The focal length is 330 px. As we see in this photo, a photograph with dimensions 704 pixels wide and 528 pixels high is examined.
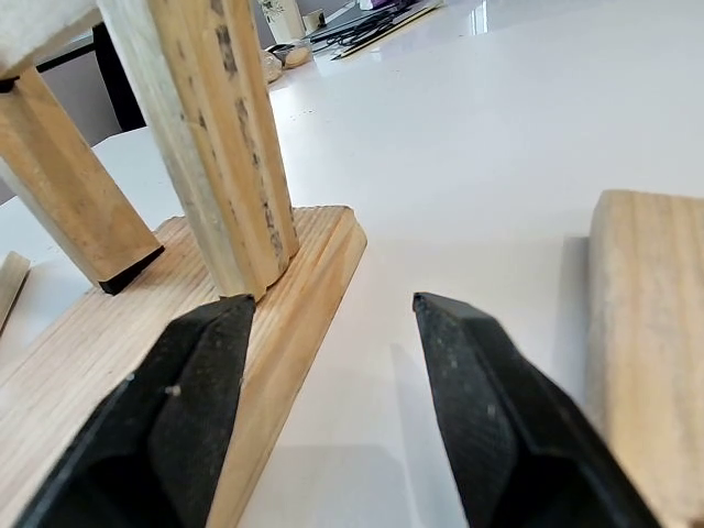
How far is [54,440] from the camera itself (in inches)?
4.20

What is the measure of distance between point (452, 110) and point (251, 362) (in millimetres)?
235

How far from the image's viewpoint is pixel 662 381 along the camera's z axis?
0.243 ft

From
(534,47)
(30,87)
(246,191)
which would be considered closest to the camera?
(246,191)

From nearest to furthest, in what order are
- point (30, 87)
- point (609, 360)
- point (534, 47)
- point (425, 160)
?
point (609, 360) < point (30, 87) < point (425, 160) < point (534, 47)

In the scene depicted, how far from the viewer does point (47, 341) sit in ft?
0.50

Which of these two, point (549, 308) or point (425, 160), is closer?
point (549, 308)

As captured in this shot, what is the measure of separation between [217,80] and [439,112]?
0.21 m

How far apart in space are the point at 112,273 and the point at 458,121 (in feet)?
0.75

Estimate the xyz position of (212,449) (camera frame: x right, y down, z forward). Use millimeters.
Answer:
(-29, 36, 73)

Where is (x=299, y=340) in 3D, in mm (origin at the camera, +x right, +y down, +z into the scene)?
(-16, 21, 121)

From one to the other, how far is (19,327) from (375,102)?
0.34 m

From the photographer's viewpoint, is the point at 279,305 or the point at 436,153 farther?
the point at 436,153

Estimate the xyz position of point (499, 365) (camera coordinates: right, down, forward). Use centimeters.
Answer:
(2.9, 1.5, 6.2)

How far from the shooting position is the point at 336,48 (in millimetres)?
606

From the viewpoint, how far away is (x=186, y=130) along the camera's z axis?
0.285 feet

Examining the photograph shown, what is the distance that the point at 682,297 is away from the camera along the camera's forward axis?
0.09 m

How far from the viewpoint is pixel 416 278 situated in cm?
13.8

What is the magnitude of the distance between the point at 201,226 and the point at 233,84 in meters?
0.04

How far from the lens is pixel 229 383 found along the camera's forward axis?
8.3 centimetres

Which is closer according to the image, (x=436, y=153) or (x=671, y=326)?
(x=671, y=326)

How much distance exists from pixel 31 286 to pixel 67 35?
253 millimetres

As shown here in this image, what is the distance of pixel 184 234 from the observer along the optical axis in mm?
190
